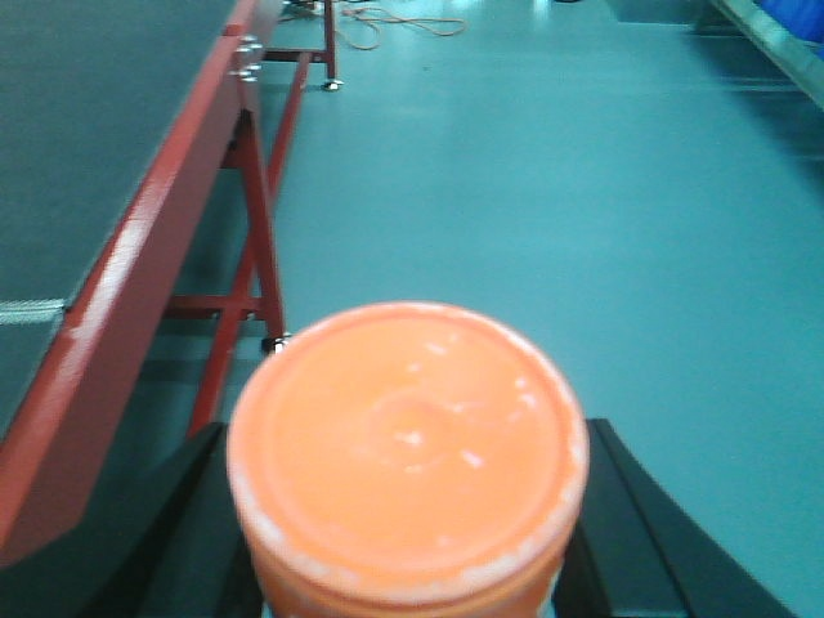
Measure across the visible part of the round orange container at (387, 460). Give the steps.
Physical size ≈ 5.2 cm
Edge pixels: (227, 460), (587, 460)
Size in the image = 587 - 227 = 360 px
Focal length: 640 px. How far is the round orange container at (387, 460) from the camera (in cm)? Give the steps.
Depth = focal length × physical size / size in the image = 640 × 5.2 / 360 = 9.2 cm
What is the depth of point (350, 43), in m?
2.71
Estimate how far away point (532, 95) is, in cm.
244.4
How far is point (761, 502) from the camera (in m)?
1.28
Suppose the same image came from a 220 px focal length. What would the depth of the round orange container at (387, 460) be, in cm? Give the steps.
Depth = focal length × physical size / size in the image = 220 × 5.2 / 360 = 3.2 cm
